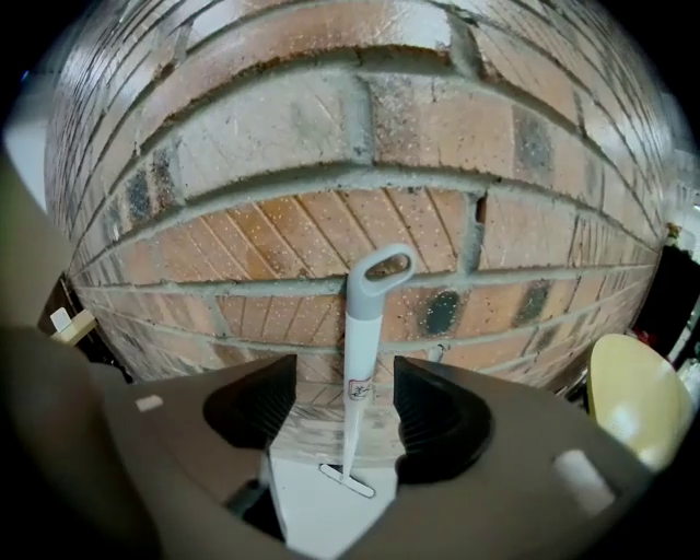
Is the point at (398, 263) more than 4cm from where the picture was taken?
Yes.
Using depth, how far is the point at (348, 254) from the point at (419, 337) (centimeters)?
8.6cm.
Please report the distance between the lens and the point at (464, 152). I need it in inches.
2.5in.
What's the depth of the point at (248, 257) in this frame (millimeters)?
95mm.
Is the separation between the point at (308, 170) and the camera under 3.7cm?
No.
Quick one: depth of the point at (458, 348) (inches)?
4.9in.
